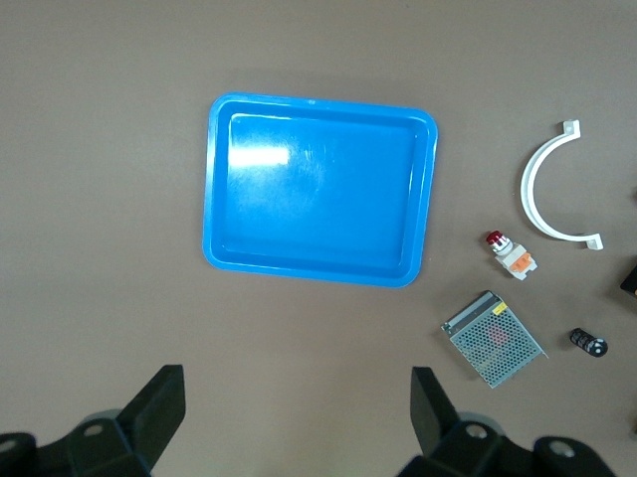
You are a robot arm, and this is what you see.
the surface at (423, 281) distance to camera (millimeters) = 612
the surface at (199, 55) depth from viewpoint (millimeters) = 574
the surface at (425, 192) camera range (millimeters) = 566
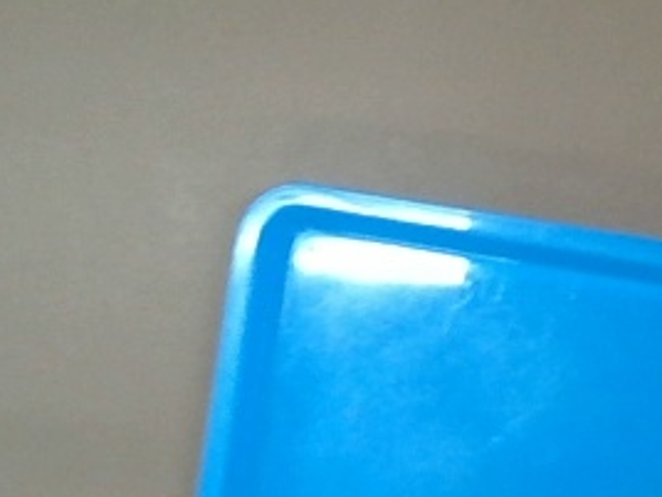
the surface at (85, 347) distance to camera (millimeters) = 628
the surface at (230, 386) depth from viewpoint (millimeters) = 573
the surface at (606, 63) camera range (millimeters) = 548
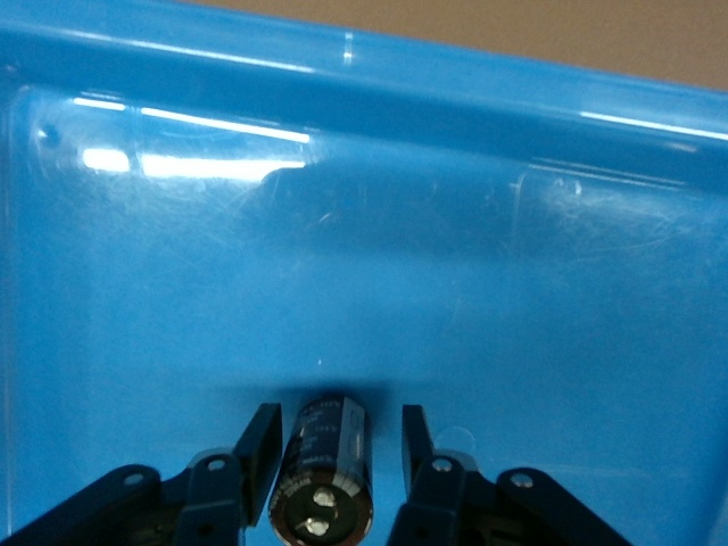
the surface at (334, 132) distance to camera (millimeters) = 146
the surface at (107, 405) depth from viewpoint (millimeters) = 166
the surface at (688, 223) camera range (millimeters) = 155
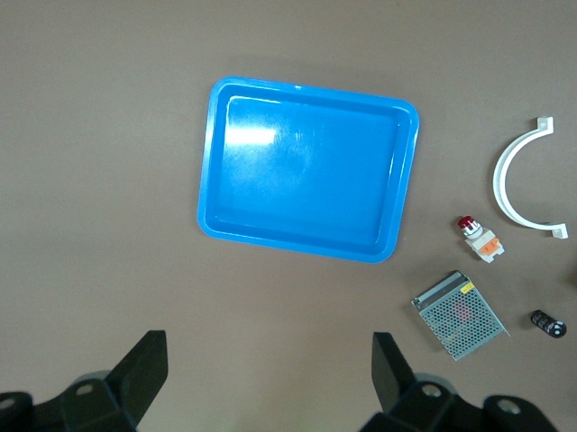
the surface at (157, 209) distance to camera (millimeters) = 615
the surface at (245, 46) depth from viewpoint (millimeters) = 565
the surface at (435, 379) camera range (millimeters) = 631
